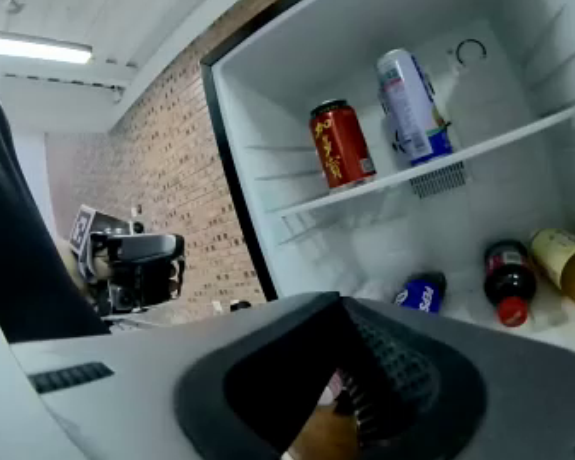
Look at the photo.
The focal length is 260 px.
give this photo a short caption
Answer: gripper reaching toward an open fridge
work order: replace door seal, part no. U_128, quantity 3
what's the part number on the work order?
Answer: U_128
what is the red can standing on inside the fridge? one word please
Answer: shelf
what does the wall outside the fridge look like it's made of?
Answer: it looks like it's made of brick.
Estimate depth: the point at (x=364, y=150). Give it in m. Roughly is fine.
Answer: 0.35 m.
